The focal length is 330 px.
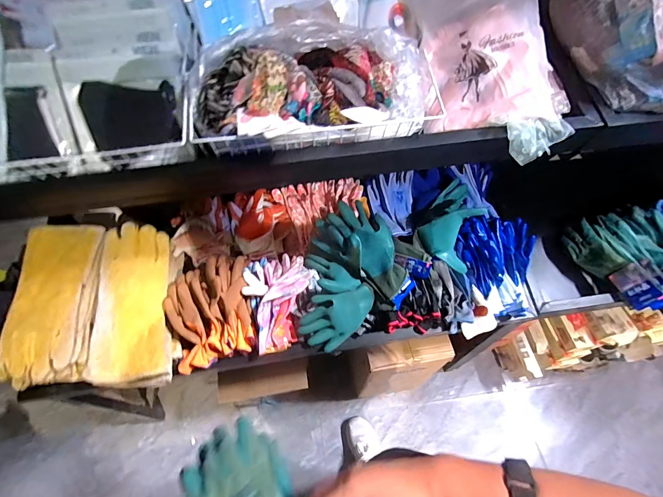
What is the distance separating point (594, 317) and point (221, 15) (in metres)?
1.409

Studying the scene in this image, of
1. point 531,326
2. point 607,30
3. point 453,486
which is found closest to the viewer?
point 453,486

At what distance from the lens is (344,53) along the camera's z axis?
528 millimetres

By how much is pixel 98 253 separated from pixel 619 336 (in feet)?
5.164

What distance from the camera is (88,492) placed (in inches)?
47.64

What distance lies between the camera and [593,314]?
1155mm

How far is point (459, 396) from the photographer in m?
1.329

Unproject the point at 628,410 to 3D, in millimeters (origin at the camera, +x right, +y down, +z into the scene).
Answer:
(1209, 661, 1341)

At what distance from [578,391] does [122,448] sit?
6.013ft

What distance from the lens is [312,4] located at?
1.919 ft

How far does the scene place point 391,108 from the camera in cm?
55.5

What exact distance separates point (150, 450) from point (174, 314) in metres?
0.889

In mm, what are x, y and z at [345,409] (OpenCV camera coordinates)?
(58, 653, 1334)

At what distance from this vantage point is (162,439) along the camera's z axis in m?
1.279

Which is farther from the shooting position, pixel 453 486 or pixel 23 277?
pixel 23 277

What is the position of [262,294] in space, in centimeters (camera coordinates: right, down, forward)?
(-15.8, 10.6, 75.1)

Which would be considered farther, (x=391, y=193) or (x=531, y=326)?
(x=531, y=326)

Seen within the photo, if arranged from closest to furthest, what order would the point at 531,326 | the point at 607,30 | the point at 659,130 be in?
the point at 607,30, the point at 659,130, the point at 531,326

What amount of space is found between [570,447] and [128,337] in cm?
157.1

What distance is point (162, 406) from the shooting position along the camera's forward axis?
135.0 cm

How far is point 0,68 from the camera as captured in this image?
481 mm

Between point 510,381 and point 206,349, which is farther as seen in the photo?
point 510,381

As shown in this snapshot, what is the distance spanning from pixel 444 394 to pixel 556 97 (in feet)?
3.768
